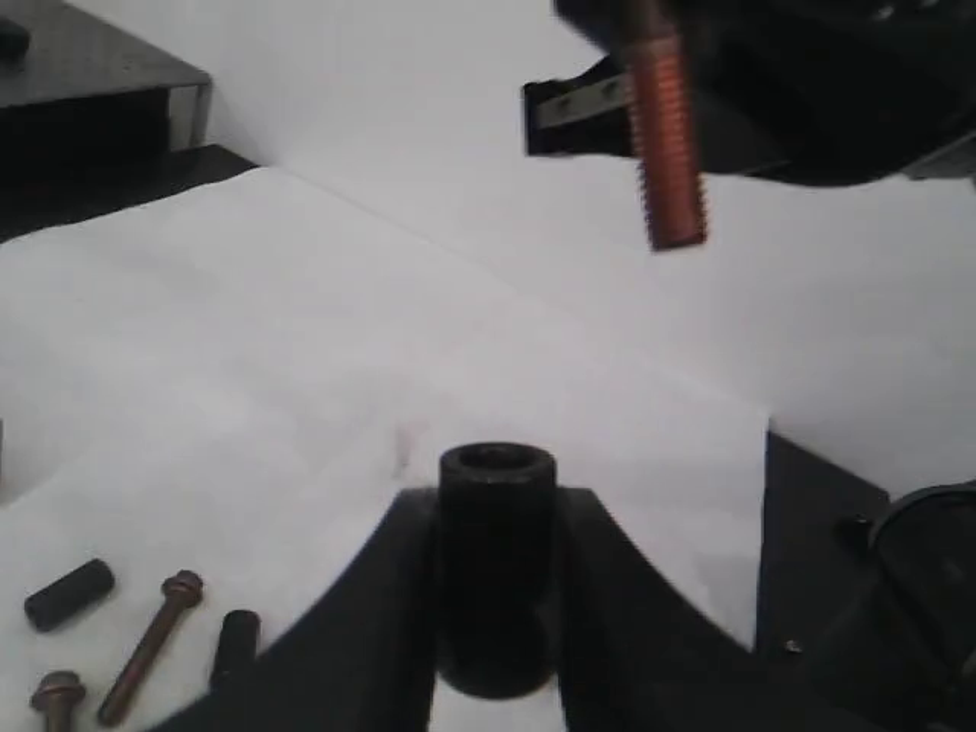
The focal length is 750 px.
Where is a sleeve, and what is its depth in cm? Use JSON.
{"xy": [499, 505], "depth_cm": 10.1}
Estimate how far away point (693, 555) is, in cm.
53.7
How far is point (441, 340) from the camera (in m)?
0.681
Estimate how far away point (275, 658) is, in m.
0.072
